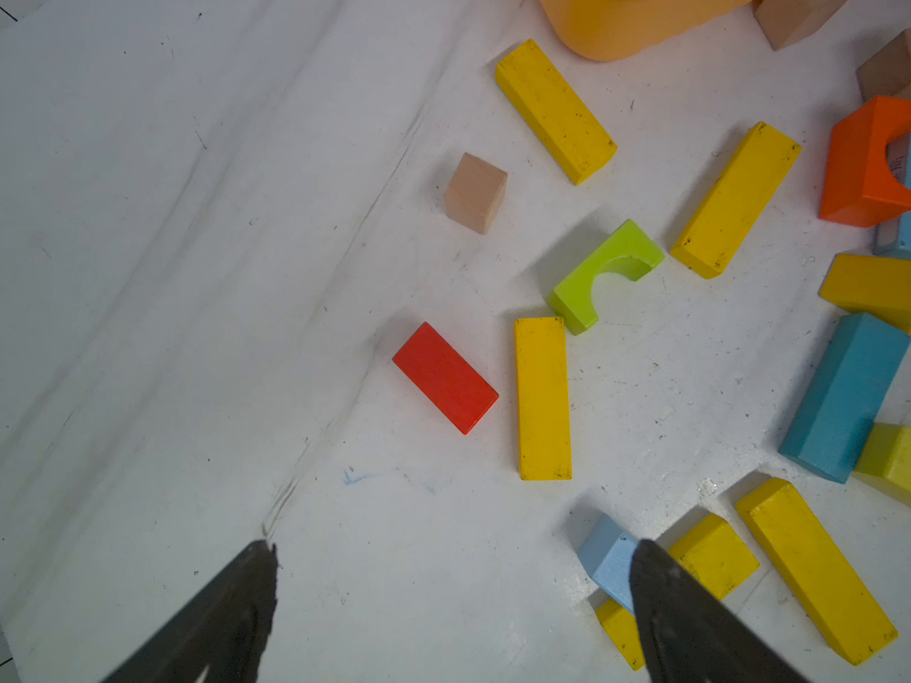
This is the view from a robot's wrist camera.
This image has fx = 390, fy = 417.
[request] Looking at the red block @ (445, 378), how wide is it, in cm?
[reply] Roughly 2.9 centimeters
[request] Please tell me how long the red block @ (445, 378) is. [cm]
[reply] Roughly 5.8 centimeters
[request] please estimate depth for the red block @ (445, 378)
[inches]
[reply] Roughly 8.8 inches
